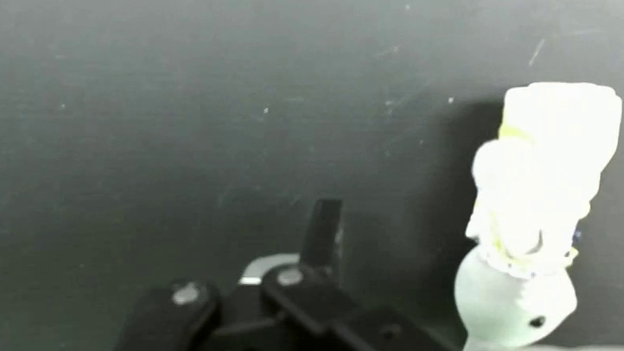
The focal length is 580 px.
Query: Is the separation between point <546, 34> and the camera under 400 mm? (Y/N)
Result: Y.
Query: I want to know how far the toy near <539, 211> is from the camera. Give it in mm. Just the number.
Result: 148
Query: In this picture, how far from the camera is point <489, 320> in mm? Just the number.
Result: 156
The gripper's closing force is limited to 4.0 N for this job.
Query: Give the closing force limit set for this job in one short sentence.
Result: The closing force limit is 4.0 N.
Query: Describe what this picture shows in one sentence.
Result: A black gripper reaches over a dark, scuffed surface, with a brightly lit, mostly white toy-like object on the right.
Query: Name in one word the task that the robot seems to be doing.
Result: Grasping
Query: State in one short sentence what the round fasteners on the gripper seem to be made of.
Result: They seem to be made of metal.
